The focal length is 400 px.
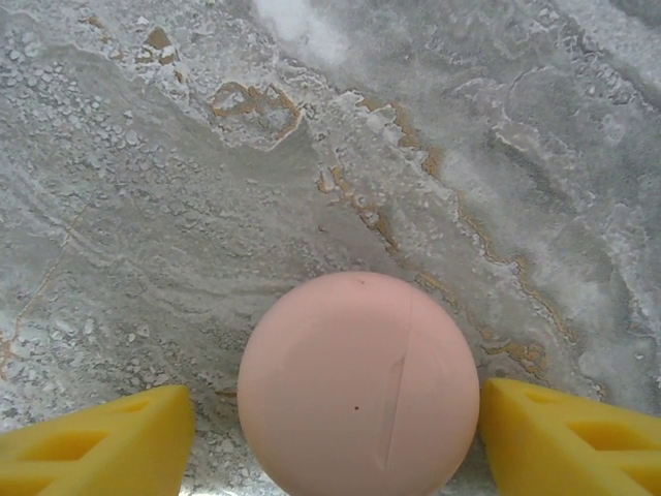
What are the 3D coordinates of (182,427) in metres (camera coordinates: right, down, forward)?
(-0.033, 0.039, 0.088)

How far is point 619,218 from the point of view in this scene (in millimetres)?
94

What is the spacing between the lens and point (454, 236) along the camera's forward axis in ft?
0.314

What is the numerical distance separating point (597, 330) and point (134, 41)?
132mm

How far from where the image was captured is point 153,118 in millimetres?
99

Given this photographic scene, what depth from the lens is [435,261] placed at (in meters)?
0.096

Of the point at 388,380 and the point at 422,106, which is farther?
the point at 422,106

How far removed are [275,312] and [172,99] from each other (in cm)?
5.9

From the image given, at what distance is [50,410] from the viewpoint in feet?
0.325

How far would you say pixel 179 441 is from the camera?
3.41 inches

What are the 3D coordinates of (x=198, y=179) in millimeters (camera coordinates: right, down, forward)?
(-32, -17, 98)

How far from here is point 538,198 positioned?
0.095 meters

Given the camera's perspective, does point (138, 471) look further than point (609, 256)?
No

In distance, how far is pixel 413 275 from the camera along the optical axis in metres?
0.096

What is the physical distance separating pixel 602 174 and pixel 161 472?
0.116 m

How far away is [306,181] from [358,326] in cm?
3.8

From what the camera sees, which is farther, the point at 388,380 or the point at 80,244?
the point at 80,244

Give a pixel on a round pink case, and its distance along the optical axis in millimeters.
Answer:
(358, 352), 76 millimeters
